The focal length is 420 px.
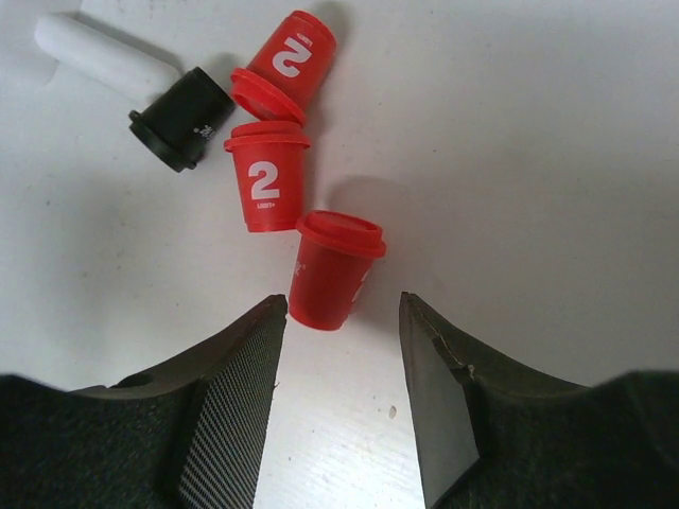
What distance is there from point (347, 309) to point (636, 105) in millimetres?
126

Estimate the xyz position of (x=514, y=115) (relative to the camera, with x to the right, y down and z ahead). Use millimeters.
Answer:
(66, -55, 159)

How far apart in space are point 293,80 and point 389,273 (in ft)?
0.285

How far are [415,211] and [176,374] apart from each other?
118 millimetres

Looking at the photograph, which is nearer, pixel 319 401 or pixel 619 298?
pixel 619 298

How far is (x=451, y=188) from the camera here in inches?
6.54

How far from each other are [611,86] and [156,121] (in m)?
0.181

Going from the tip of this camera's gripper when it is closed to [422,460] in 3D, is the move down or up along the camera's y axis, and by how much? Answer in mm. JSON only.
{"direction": "down", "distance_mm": 35}

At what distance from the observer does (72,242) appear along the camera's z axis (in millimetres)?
240

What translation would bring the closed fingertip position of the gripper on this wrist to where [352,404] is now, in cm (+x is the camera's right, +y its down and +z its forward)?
(1.0, 4.5, 2.8)

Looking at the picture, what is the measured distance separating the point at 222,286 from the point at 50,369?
0.431ft

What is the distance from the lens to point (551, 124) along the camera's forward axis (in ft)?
0.505

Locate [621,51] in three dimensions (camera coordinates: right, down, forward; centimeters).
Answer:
(9.9, -7.3, 14.7)

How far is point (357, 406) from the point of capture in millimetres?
177

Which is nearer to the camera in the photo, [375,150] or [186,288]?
[375,150]

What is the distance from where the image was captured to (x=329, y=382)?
18.1 centimetres

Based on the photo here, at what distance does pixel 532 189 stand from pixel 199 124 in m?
0.144

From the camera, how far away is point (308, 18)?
0.545ft

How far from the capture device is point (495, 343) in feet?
0.519

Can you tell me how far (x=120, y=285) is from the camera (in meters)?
0.226

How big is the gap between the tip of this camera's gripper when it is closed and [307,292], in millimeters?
13

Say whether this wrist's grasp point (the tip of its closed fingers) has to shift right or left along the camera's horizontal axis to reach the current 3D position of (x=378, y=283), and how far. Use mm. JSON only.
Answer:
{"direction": "right", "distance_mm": 21}

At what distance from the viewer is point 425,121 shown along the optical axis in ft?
0.560

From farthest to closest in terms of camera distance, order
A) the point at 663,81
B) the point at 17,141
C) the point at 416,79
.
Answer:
the point at 17,141 > the point at 416,79 > the point at 663,81

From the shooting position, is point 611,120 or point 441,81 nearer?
point 611,120

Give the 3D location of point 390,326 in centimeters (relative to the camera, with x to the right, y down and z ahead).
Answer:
(2.0, 2.9, 17.3)

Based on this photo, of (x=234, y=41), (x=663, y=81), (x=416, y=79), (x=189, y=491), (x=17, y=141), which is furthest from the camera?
(x=17, y=141)
